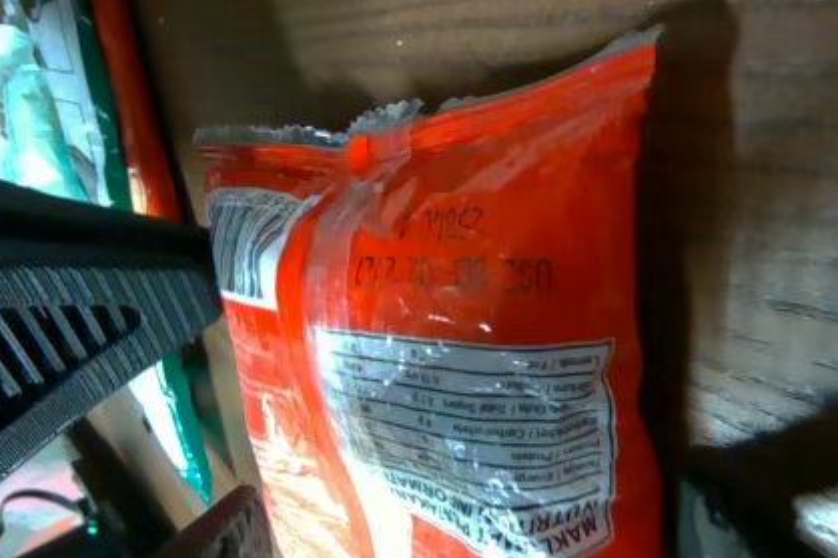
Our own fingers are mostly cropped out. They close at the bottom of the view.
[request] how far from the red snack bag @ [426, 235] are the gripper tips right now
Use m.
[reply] About 0.045m.
